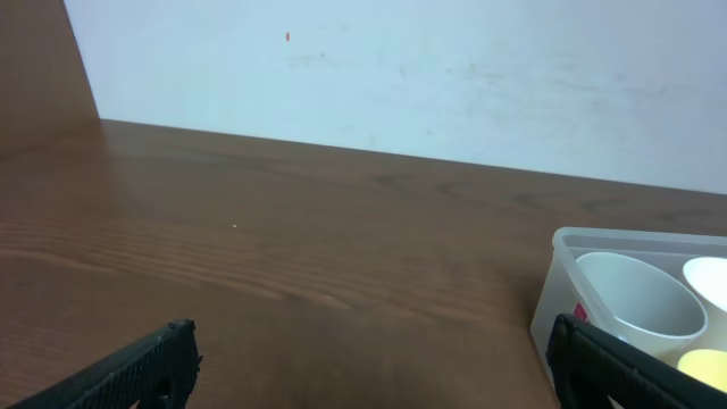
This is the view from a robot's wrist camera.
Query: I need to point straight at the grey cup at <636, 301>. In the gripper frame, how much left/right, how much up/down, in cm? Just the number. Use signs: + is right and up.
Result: [19.6, -10.6]
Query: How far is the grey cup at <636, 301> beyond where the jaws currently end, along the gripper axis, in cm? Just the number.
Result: 13.6
